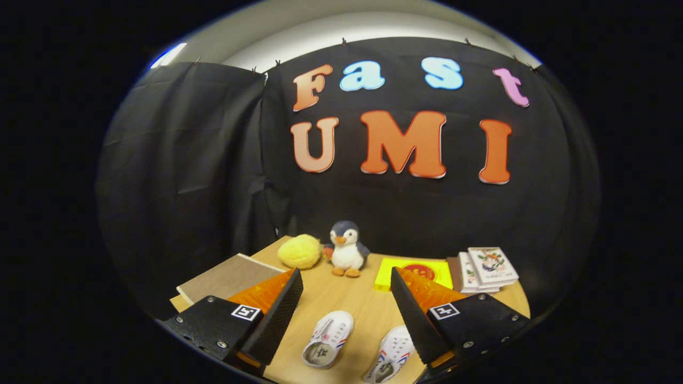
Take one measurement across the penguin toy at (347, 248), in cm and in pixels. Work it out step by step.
Actual span: about 11.7 cm
Opposite edges: (333, 249), (366, 248)
Span in pixels = sqrt((366 - 333)^2 + (249 - 248)^2) = 33 px
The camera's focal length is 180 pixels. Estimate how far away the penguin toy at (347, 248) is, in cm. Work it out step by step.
Distance from the camera = focal length * actual span / span in pixels = 180 * 11.7 / 33 = 63.8 cm
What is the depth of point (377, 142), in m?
0.719
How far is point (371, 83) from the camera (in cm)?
65.0
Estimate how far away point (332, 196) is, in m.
0.905
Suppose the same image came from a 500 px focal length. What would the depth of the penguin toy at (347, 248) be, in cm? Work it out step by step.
Distance from the camera = focal length * actual span / span in pixels = 500 * 11.7 / 33 = 177.3 cm
